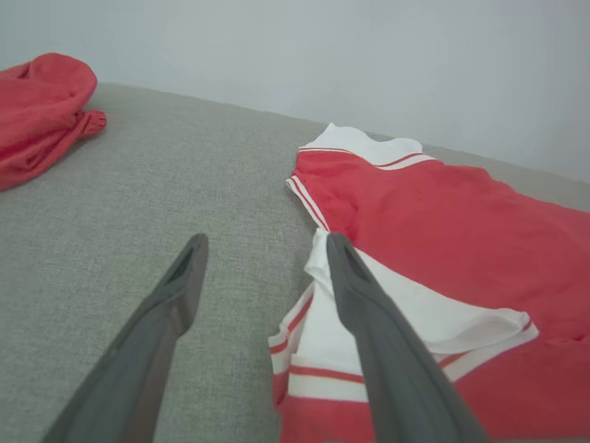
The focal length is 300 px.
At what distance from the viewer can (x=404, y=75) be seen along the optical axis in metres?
0.61

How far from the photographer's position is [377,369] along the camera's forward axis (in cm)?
6.9

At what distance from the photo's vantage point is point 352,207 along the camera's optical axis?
0.26m

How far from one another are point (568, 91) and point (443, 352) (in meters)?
0.76

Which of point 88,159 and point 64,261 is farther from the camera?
point 88,159

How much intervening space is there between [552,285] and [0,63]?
897mm

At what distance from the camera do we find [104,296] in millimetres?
156

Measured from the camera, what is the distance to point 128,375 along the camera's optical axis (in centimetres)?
5.7

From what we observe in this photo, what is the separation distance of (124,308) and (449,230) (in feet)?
0.85

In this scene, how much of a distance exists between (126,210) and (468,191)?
317mm

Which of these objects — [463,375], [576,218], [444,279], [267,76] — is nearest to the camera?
[463,375]

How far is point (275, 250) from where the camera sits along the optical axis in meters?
0.21

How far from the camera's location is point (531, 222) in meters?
0.30

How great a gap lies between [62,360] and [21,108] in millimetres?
221

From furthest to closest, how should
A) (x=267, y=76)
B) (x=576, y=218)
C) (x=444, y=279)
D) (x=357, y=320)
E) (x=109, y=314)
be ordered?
(x=267, y=76) > (x=576, y=218) > (x=444, y=279) > (x=109, y=314) > (x=357, y=320)

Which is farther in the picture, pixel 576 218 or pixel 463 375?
pixel 576 218

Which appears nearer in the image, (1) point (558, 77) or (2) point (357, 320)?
(2) point (357, 320)

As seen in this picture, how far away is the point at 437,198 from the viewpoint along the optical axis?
300 millimetres

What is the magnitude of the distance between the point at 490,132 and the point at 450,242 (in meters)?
0.56

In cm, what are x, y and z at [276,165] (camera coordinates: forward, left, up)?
(29.8, 1.8, 5.6)

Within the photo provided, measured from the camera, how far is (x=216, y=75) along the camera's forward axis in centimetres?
57.8

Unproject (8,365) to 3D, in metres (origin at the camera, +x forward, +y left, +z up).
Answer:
(0.121, 0.137, -0.069)

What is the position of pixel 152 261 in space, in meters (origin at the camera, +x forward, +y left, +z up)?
(0.180, 0.090, -0.025)
